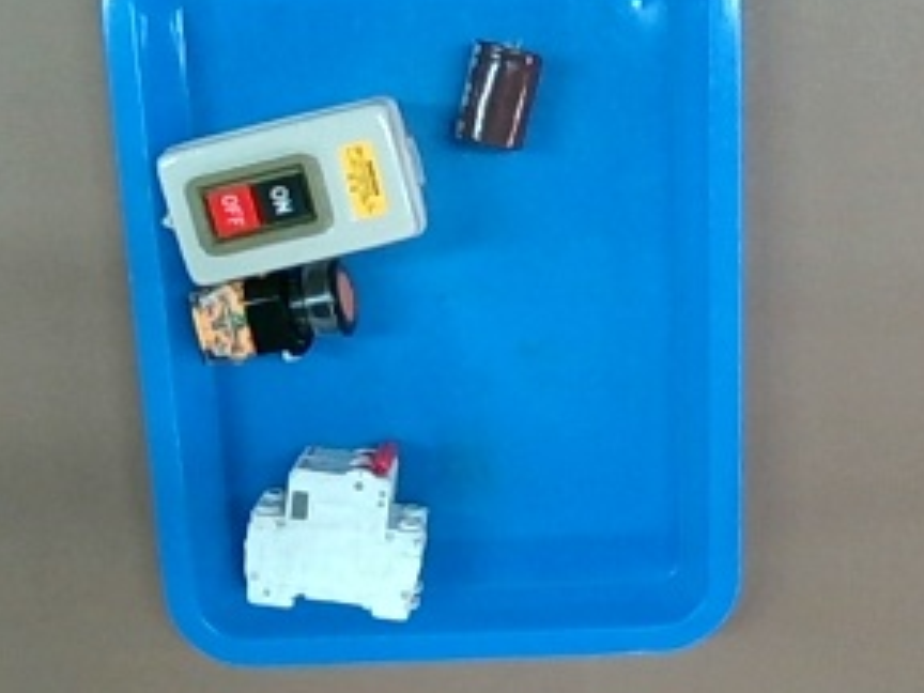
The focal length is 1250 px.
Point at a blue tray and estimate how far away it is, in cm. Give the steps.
Location: (543, 348)
Opposite edges: (134, 293), (740, 275)
Span in pixels = sqrt((740 - 134)^2 + (293 - 275)^2) = 606 px
Physical span: about 26.2 cm
Distance = focal length * physical span / span in pixels = 1250 * 26.2 / 606 = 54.0 cm
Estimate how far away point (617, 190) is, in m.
0.559
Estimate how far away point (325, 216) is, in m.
0.506
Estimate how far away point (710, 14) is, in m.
0.516
